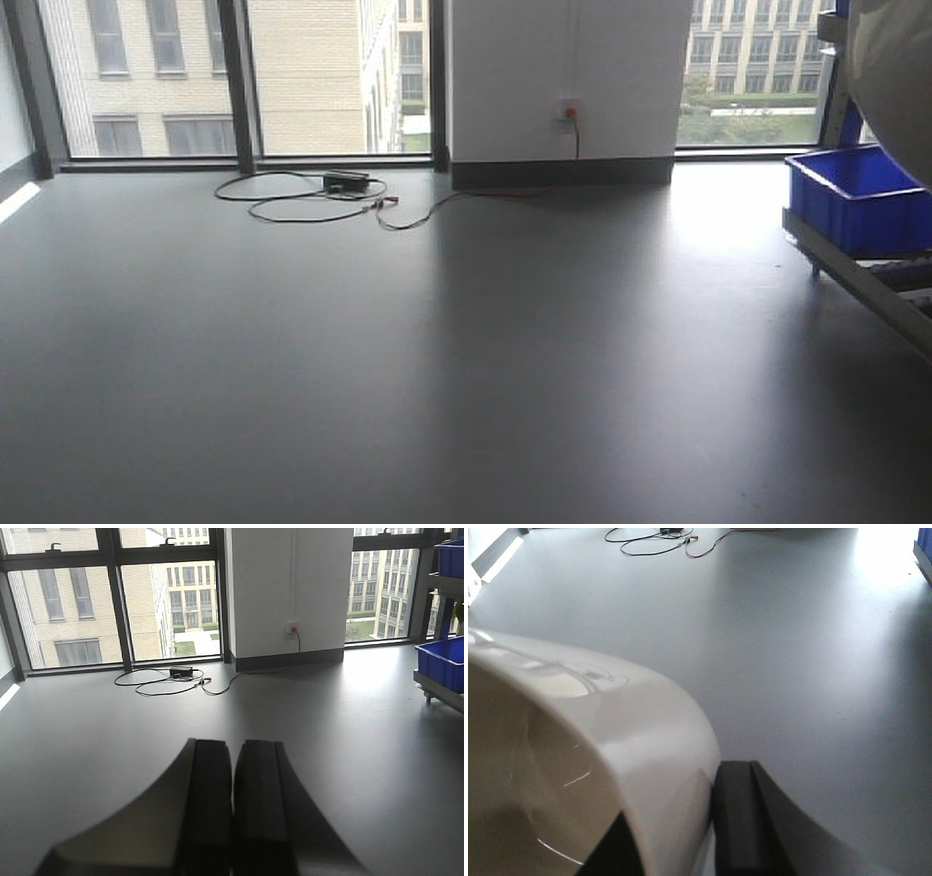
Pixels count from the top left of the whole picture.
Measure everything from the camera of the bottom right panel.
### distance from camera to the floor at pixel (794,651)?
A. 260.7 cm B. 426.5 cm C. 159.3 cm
C.

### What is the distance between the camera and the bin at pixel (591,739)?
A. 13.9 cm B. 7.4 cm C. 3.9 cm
B.

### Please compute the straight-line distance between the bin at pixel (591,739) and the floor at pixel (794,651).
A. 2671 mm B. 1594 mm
B.

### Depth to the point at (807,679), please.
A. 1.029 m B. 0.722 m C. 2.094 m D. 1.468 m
D.

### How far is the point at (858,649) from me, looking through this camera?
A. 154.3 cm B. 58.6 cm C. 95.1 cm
A.

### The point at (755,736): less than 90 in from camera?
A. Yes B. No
A.

